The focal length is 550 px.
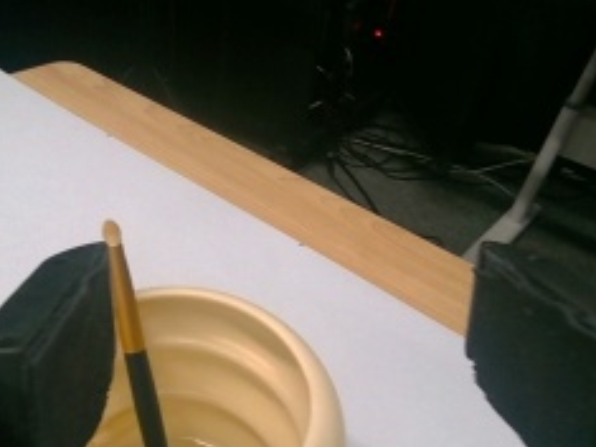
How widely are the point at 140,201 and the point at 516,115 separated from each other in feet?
6.047

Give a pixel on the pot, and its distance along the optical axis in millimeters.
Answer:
[214, 445], 239 millimeters

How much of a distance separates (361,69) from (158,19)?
79.0 centimetres

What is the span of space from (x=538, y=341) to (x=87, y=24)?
1.454 metres

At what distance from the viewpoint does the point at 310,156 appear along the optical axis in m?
1.806

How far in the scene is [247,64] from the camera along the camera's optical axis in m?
1.645

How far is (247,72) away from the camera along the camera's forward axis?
1658mm

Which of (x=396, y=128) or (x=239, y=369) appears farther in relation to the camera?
(x=396, y=128)

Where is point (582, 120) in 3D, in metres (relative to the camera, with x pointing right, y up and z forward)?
(0.743, 0.269, 1.542)

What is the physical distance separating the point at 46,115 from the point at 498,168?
5.690 feet

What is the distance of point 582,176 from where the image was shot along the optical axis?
198.7 cm

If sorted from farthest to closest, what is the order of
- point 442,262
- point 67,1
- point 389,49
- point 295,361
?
point 389,49 > point 67,1 > point 442,262 > point 295,361

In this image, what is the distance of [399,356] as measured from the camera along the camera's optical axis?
0.316m

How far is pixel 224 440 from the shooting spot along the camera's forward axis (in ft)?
0.777

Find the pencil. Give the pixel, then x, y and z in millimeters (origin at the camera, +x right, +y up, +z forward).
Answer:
(138, 379), at (-48, -47, 160)

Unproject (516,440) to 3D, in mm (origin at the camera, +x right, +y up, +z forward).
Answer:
(110, -110, 287)

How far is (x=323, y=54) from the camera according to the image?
166.6 centimetres

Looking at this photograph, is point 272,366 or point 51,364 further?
point 272,366

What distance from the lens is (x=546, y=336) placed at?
0.262 feet
